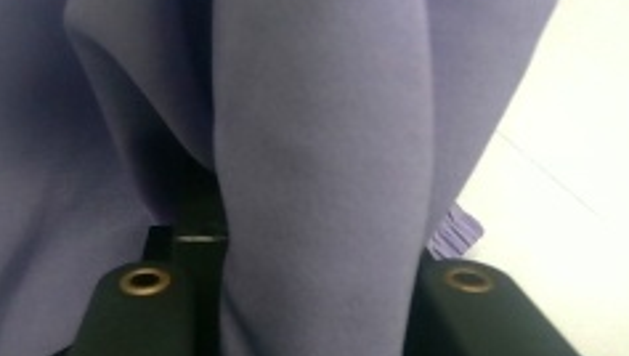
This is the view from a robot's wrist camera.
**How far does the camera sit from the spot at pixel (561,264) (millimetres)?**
202

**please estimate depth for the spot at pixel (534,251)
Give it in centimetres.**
20.2

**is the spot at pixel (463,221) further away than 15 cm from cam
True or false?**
true

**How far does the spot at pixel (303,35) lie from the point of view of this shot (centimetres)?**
6.4

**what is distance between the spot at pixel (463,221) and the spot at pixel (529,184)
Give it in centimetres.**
3.2

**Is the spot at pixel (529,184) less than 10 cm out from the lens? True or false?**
false

